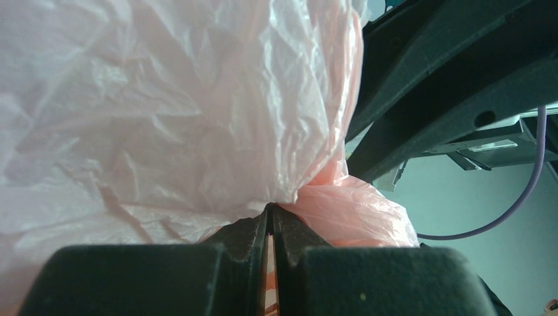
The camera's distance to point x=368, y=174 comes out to 14.8 centimetres.
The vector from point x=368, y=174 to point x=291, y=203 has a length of 5.8 centimetres.
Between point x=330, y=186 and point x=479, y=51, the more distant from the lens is point x=479, y=51.
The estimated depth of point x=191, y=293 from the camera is 3.0 centimetres.
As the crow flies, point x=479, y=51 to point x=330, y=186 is 9.8 centimetres.
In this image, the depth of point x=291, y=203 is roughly 11.0 centimetres.
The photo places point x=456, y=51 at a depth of 11.9 centimetres.
